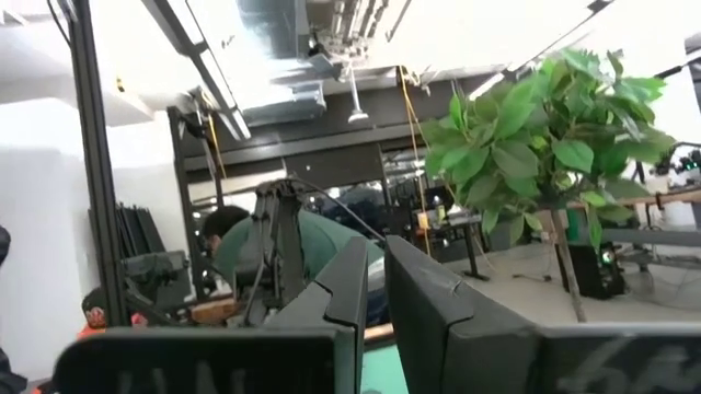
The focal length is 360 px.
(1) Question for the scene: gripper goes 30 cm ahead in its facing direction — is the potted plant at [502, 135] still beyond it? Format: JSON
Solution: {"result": false}
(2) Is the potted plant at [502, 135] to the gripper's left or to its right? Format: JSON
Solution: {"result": "right"}
